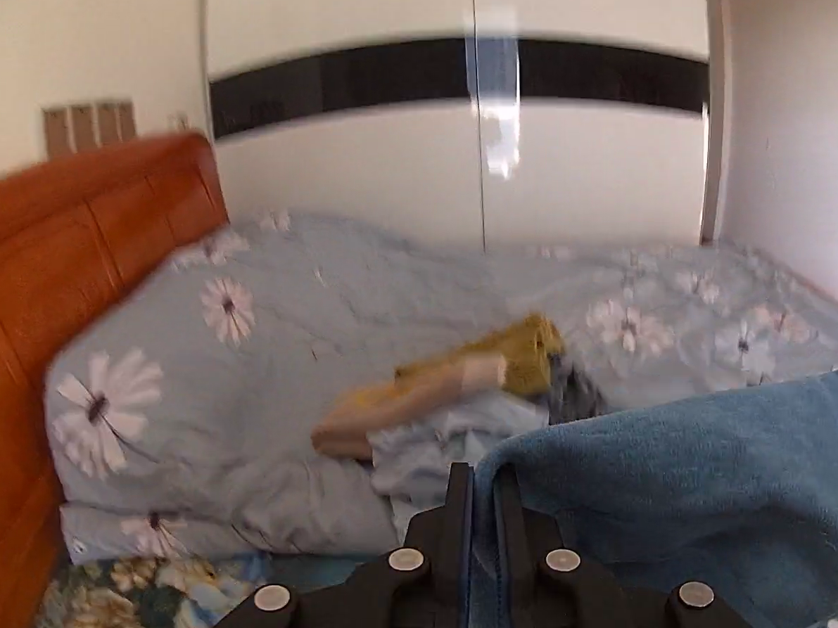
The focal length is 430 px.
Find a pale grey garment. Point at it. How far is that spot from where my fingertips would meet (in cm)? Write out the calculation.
Where the fingertips would meet: pixel (469, 458), depth ~ 13.1 cm
Pale grey garment: pixel (415, 456), depth ~ 52.1 cm
Forward = object depth - fingertip depth = 52.1 - 13.1 = 39.0 cm
Right of the fingertips ~ -6.7 cm
Down from the fingertips ~ 10.2 cm
Distance = sqrt(forward**2 + right**2 + down**2) = sqrt(39.0**2 + (-6.7)**2 + 10.2**2) = 40.9 cm
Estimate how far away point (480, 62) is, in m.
1.29
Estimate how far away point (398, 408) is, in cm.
56.7
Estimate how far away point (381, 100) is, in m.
1.31
